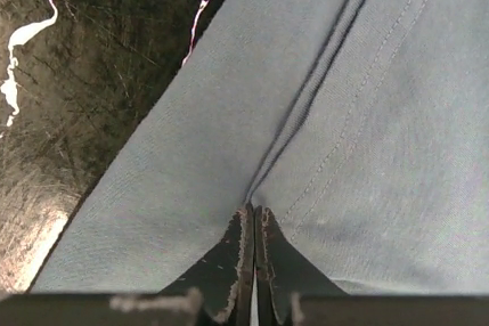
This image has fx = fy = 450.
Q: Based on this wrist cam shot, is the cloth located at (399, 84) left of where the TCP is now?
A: no
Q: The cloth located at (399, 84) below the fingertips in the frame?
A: no
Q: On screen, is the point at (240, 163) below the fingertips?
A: no
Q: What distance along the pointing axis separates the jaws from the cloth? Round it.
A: 3 cm
